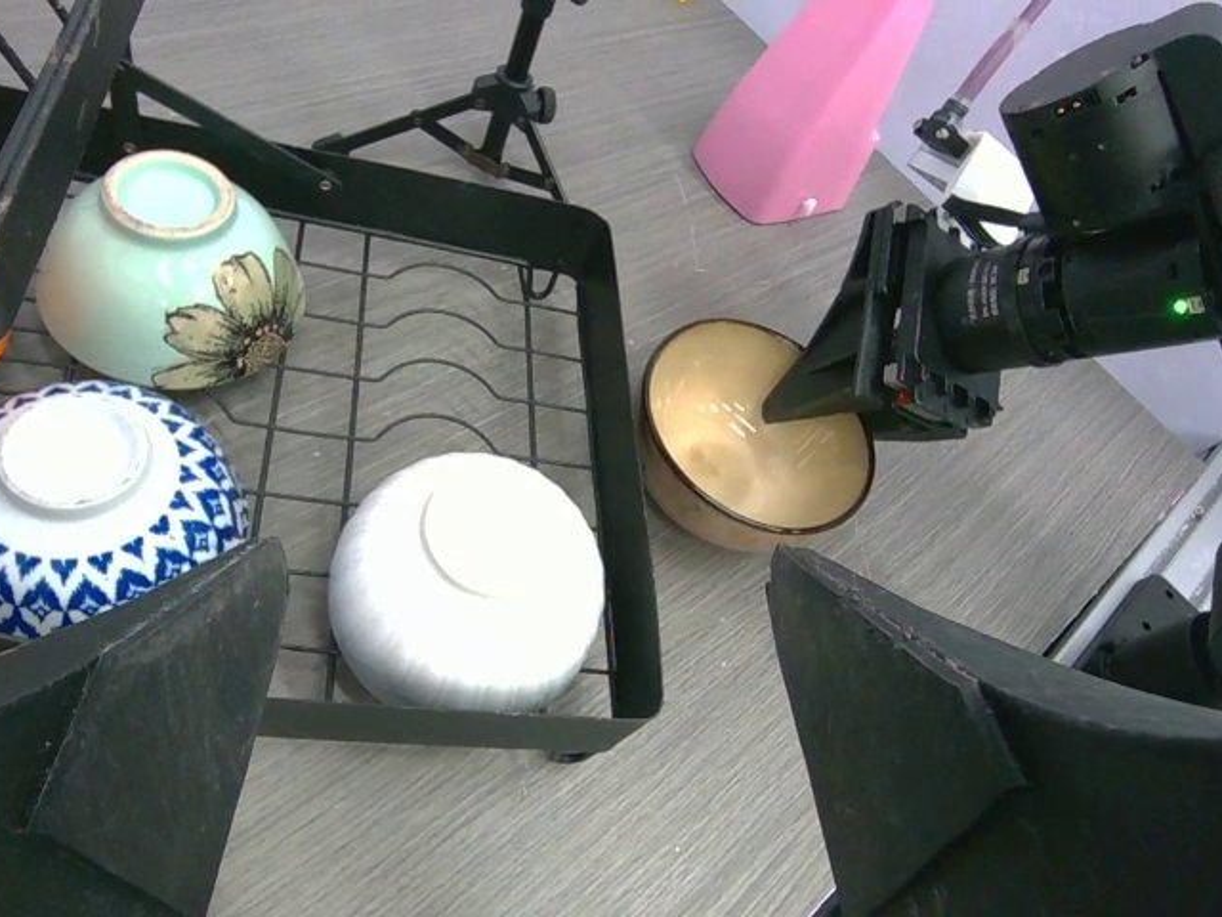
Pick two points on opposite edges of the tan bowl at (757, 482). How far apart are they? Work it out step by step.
Actual size ≈ 12.4 cm
Opposite edges: (660, 346), (817, 531)
Apparent size = sqrt((817 - 660)^2 + (531 - 346)^2) = 243 px
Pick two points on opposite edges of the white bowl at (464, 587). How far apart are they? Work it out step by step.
Actual size ≈ 10.8 cm
Opposite edges: (332, 572), (604, 590)
Apparent size = sqrt((604 - 332)^2 + (590 - 572)^2) = 273 px
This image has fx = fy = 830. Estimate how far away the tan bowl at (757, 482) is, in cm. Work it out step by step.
Distance = focal length * actual size / apparent size = 830 * 12.4 / 243 = 42.4 cm
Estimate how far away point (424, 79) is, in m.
0.590
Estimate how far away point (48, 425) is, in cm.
28.9
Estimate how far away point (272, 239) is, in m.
0.389
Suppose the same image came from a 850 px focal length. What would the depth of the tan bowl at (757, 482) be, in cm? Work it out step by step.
Distance = focal length * actual size / apparent size = 850 * 12.4 / 243 = 43.4 cm
